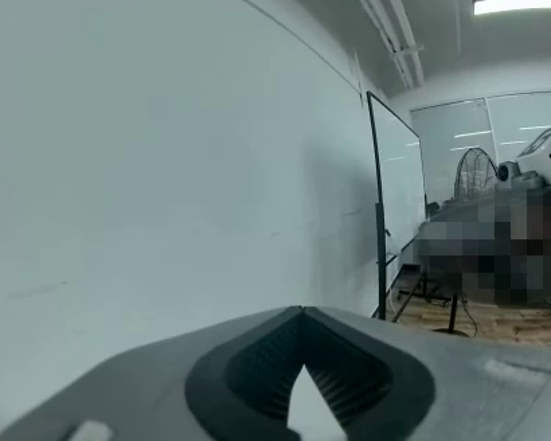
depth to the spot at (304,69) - 944 millimeters
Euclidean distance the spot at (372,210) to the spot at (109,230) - 1689 millimeters
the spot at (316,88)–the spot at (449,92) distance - 2300 millimeters
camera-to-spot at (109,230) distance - 411 millimeters
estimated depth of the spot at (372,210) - 1587 millimeters
